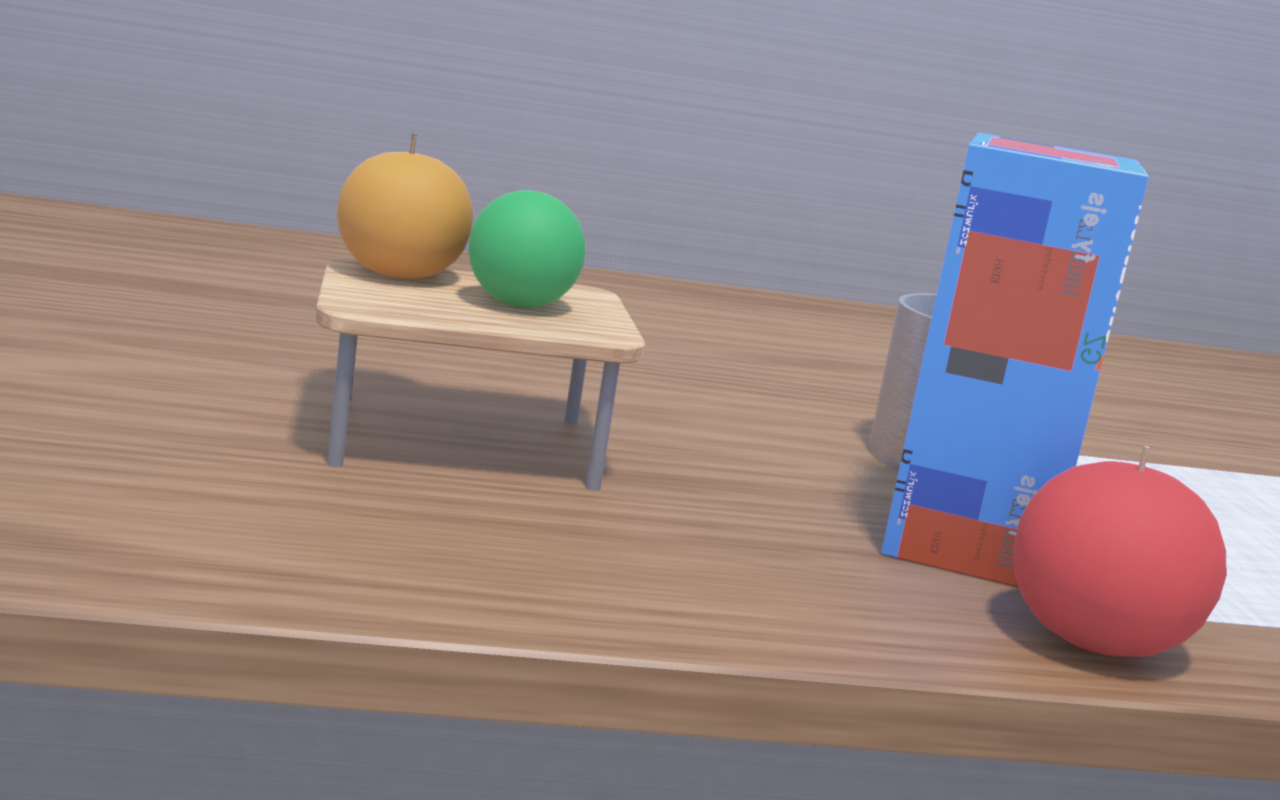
From the lens, the box located at (1011, 347) is about 25.0 inches away.
The real-world width of the ball located at (526, 249) is close to 2.2 inches.
From the viewpoint of this photo, the ball located at (526, 249) is 26.7 inches away.
